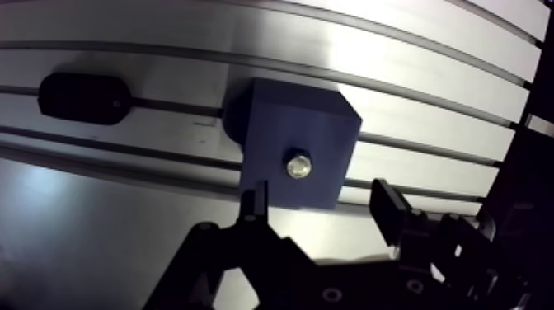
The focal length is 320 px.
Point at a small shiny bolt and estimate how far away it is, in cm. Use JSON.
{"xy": [298, 165], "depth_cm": 21.0}
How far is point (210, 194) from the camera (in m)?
0.303
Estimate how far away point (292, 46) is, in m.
0.247
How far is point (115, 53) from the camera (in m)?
0.247
